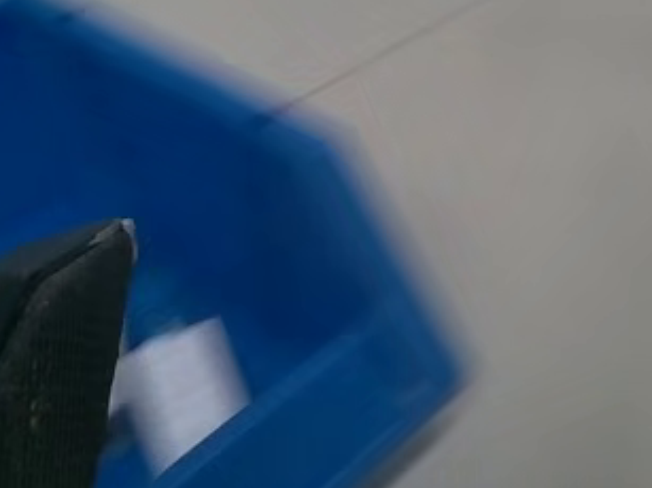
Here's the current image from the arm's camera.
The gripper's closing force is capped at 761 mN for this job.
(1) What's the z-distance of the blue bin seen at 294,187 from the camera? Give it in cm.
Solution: roughly 19.6 centimetres
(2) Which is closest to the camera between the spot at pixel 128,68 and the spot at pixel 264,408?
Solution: the spot at pixel 264,408
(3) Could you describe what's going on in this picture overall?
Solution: A blurry blue bin sits on a plain, pale grey surface, with a white, boxy object inside it. A dark, textured gripper finger reaches in from the left edge. A thin dark line runs across the surface near the top.
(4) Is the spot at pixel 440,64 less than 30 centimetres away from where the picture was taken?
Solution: no
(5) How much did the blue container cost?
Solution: I can't tell its price from a photo.
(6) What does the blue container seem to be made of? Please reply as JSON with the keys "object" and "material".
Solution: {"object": "blue container", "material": "plastic"}
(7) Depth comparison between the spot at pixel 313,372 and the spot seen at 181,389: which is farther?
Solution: the spot seen at 181,389
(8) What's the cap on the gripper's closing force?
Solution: 761 mN
